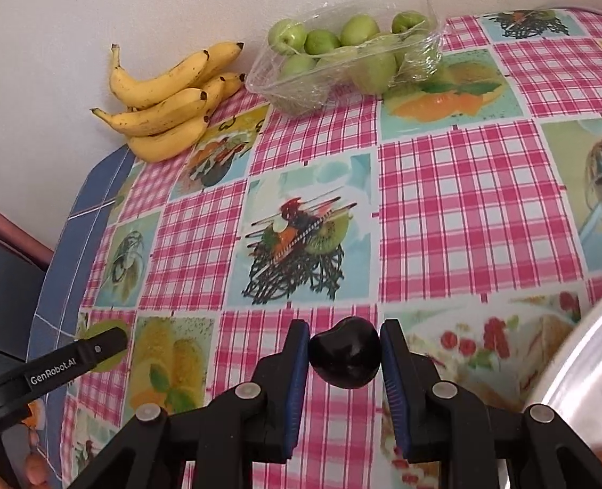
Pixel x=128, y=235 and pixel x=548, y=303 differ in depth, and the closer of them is pixel x=548, y=303.
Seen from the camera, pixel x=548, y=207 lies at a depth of 15 centimeters.
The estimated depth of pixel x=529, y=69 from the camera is 20 centimeters.
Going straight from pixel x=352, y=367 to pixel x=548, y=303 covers 11 centimeters.
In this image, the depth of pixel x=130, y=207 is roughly 41 centimeters.
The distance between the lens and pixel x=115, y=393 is 27 centimeters.
